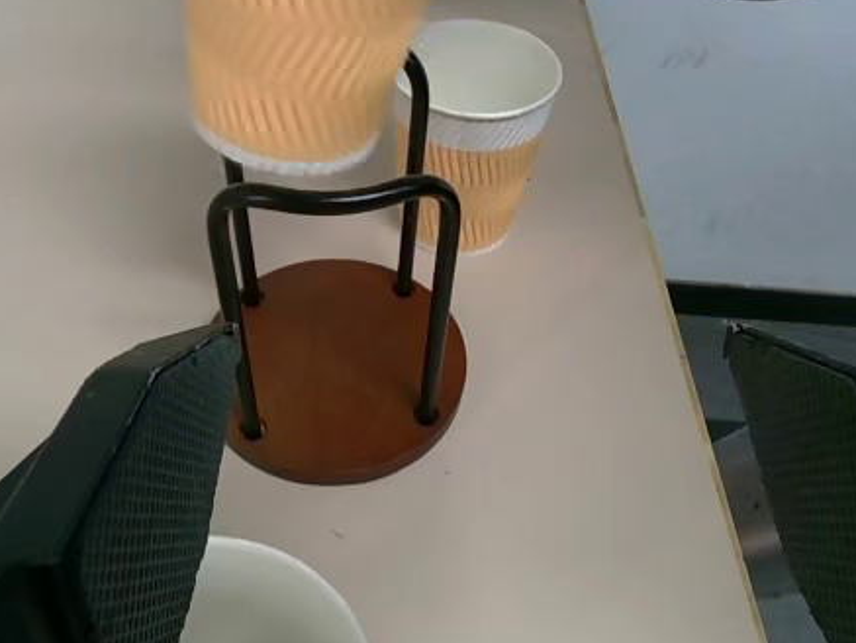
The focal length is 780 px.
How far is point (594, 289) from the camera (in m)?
0.347
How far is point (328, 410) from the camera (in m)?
0.290
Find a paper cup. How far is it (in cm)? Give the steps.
Pixel: (496, 81)
Edge pixels: (485, 21), (503, 238)
Apparent size = √((503 − 485)² + (238 − 21)²) = 218 px
True size ≈ 9.6 cm
Distance from the camera = focal length × true size ÷ apparent size = 780 × 9.6 ÷ 218 = 34.3 cm
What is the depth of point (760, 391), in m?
0.095
